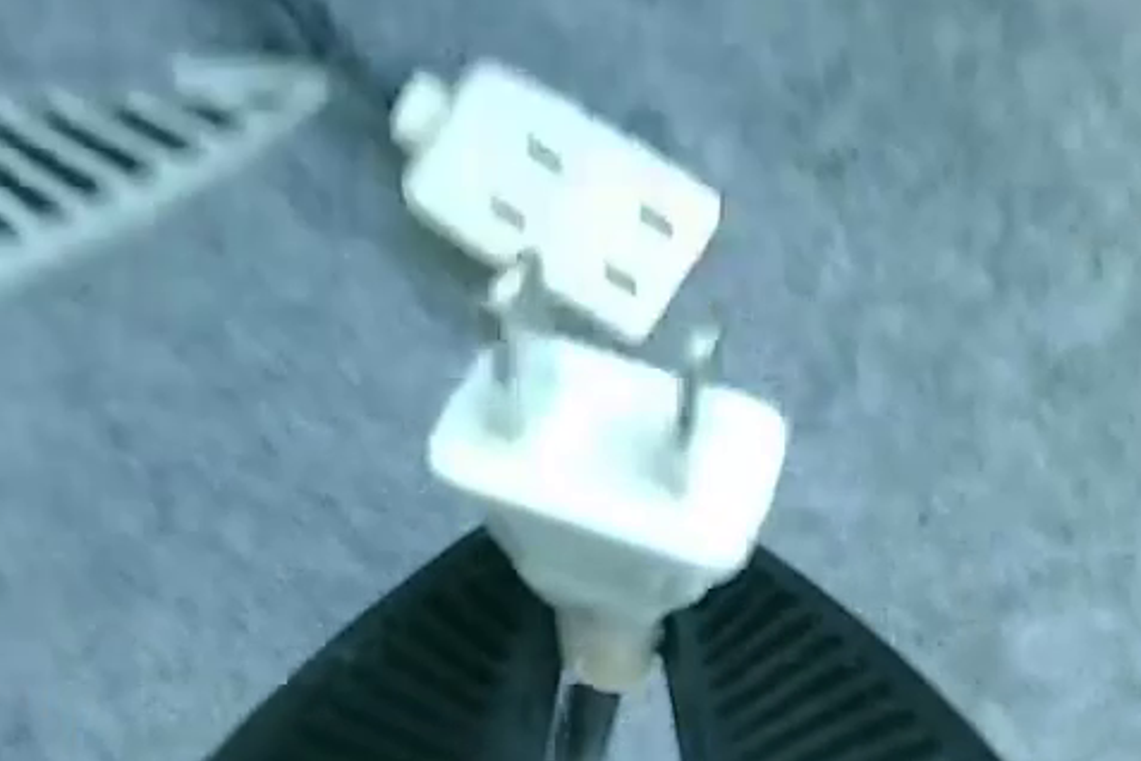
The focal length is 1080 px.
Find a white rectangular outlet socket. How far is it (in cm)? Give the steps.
Location: (563, 207)
Edge pixels: (398, 103), (685, 275)
Apparent size = sqrt((685 - 398)**2 + (275 - 103)**2) = 335 px
Real size ~ 6.0 cm
Depth = focal length * real size / apparent size = 1080 * 6.0 / 335 = 19.3 cm
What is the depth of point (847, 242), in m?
0.204
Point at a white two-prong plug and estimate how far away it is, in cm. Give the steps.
Location: (611, 472)
Edge pixels: (430, 440), (737, 568)
Apparent size = sqrt((737 - 430)**2 + (568 - 440)**2) = 333 px
Real size ~ 3.0 cm
Depth = focal length * real size / apparent size = 1080 * 3.0 / 333 = 9.7 cm
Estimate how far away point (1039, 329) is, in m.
0.208
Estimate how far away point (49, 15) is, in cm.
19.4
